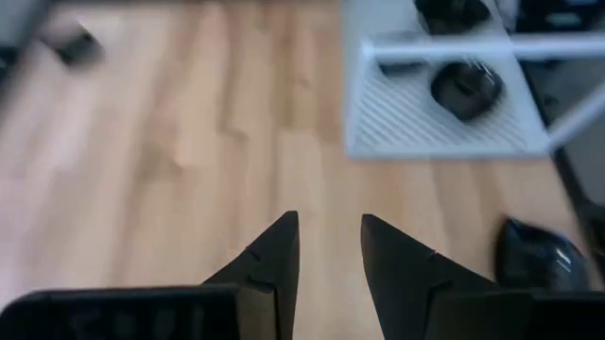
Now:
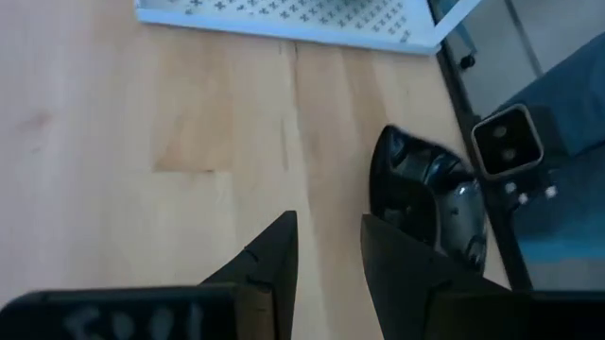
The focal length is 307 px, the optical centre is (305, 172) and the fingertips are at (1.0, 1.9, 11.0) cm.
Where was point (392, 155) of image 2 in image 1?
[514, 236]
